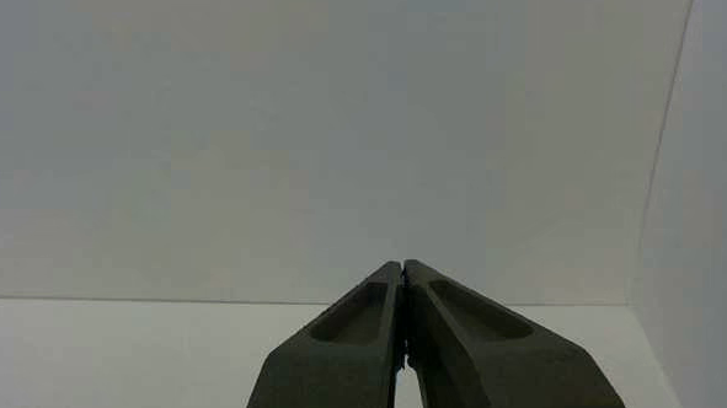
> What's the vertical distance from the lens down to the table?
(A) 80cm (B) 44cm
(B) 44cm
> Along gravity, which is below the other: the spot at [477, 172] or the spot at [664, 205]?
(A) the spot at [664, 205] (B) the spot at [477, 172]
(A) the spot at [664, 205]
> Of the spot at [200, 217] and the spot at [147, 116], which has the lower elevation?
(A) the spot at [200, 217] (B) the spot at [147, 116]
(A) the spot at [200, 217]
